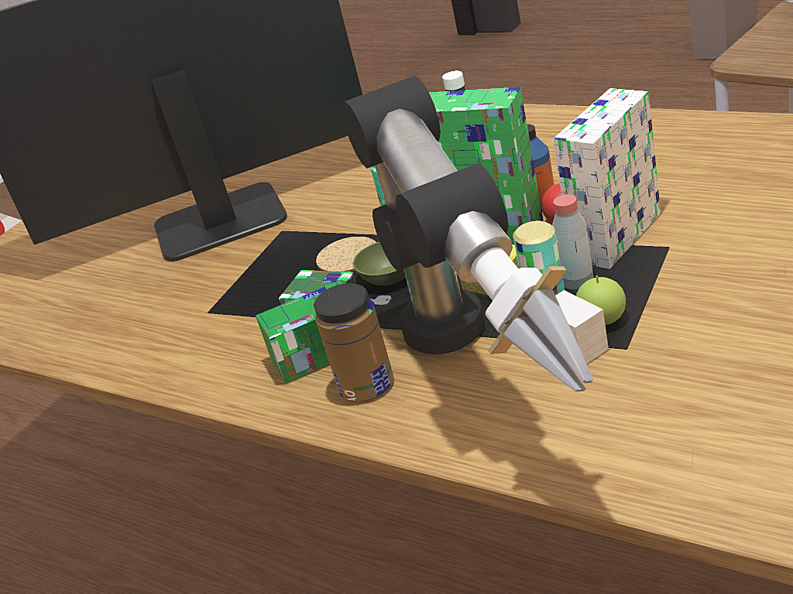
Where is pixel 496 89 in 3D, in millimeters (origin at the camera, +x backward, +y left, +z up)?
(-1508, -140, 293)

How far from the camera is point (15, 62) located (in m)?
1.629

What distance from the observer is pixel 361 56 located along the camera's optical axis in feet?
13.948

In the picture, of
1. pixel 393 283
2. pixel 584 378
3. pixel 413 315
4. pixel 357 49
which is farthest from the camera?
pixel 357 49

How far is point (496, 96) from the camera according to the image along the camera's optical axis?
4.880 feet

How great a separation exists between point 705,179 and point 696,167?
44 millimetres

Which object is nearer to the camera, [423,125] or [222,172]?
[423,125]

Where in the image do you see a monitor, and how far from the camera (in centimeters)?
(165, 109), 170.8 centimeters

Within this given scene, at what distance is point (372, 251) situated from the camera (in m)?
1.605

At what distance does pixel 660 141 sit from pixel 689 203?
0.698 feet

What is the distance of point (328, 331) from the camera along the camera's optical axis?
1295 mm

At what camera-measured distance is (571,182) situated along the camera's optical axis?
1430 mm

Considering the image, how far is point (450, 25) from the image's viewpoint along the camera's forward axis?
431.9 cm

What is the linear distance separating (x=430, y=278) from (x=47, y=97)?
72.4cm

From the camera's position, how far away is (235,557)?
2.094 m

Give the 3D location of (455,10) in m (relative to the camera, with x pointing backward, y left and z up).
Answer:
(-4.147, -0.230, 1.114)

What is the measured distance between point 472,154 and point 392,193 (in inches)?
9.77

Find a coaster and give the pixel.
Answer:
[341,254]

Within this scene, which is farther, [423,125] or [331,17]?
[331,17]
